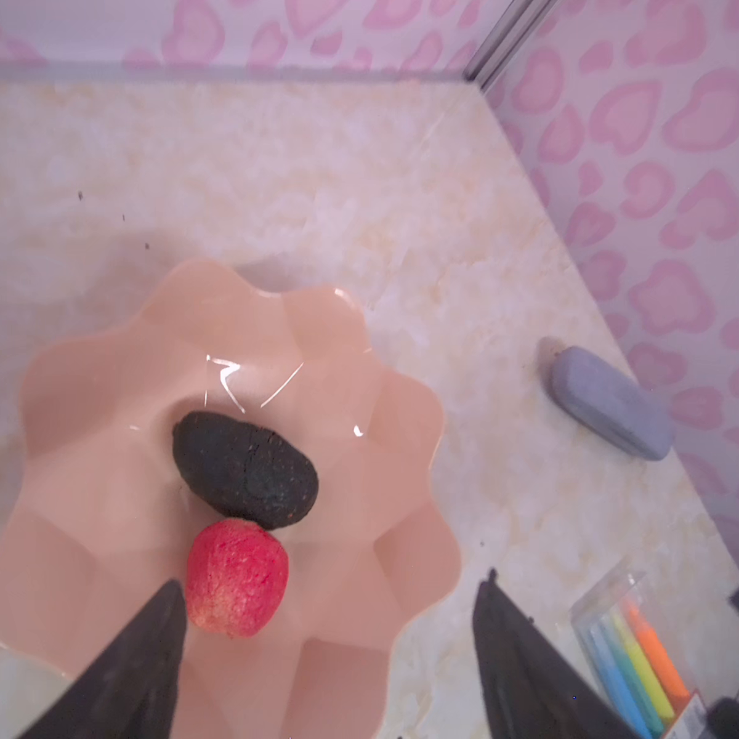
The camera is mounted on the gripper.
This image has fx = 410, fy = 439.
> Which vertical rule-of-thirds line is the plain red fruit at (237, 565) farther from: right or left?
Right.
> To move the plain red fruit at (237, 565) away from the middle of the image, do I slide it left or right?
Left.
